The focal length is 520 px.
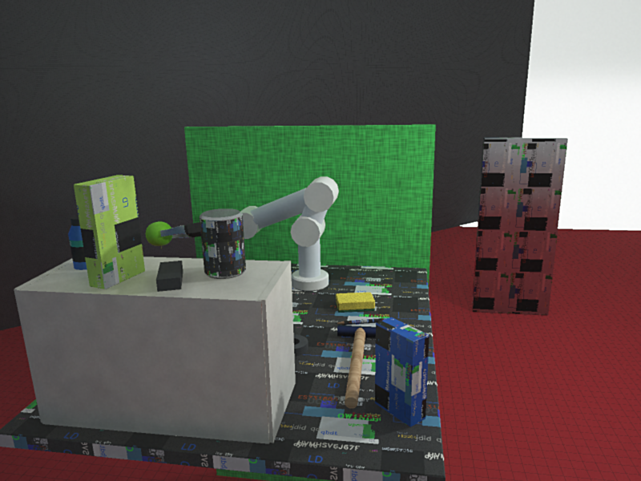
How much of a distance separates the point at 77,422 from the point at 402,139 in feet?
3.773

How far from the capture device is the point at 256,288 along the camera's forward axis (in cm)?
86.0

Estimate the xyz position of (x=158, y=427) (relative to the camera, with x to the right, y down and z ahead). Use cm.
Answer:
(-28.4, 32.7, 91.0)

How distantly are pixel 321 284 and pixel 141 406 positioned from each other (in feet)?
2.378

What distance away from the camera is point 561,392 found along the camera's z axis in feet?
8.526

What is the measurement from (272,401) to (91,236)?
402 mm

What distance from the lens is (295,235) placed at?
1496 millimetres

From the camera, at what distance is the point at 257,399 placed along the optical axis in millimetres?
861

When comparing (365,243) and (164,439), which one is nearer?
(164,439)

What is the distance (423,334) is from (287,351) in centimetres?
25.8

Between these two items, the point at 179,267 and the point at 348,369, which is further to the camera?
the point at 348,369

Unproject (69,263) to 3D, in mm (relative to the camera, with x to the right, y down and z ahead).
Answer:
(-484, 44, 1002)

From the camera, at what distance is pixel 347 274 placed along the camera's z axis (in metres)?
1.662

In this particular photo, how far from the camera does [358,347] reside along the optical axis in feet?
3.764

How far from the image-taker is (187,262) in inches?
39.11

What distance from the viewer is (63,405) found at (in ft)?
3.045

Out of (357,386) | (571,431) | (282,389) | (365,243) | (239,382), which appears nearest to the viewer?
(239,382)
